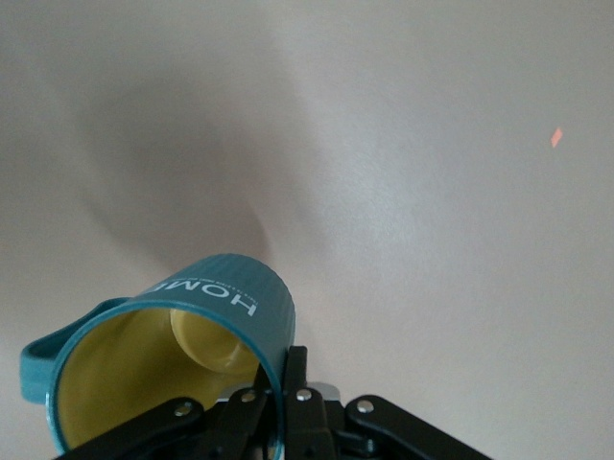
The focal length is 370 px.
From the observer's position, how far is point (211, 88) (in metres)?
0.249

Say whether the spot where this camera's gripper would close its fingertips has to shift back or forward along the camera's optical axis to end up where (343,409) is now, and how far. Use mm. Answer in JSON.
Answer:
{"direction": "back", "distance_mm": 49}

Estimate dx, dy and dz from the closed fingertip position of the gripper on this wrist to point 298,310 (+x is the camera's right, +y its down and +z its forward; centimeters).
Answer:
(0.3, 0.0, 12.1)

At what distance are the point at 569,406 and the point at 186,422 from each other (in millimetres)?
338

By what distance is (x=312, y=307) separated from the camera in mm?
285

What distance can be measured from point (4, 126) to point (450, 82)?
0.305 metres

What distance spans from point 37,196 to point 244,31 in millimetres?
186

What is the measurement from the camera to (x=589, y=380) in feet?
0.994

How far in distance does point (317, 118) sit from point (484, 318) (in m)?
0.200

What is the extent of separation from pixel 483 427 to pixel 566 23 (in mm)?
313

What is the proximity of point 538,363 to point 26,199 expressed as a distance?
411 mm

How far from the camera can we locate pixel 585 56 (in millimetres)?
248

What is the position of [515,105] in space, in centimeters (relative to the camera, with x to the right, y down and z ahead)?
(14.2, -8.7, 25.4)

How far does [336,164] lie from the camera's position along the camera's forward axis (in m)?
0.261

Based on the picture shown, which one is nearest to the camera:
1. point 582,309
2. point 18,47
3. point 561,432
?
point 18,47

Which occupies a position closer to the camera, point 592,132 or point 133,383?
point 133,383

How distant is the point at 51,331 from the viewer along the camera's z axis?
28.5cm

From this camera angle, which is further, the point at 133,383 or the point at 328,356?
the point at 328,356

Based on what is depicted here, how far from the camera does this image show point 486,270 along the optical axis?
28.1 cm

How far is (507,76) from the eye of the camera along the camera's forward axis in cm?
25.0

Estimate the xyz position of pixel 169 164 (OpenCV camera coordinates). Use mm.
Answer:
(-98, -47, 259)

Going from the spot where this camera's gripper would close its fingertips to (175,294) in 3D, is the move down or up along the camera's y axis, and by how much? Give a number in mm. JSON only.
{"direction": "up", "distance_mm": 38}

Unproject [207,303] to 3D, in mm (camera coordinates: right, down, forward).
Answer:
(-35, 25, 127)

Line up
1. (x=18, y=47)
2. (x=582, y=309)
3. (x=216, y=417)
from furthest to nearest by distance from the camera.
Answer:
(x=582, y=309), (x=18, y=47), (x=216, y=417)

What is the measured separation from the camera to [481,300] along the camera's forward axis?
0.286 metres

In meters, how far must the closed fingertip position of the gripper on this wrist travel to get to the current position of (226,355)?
0.059

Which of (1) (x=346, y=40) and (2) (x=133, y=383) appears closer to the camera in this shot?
(2) (x=133, y=383)
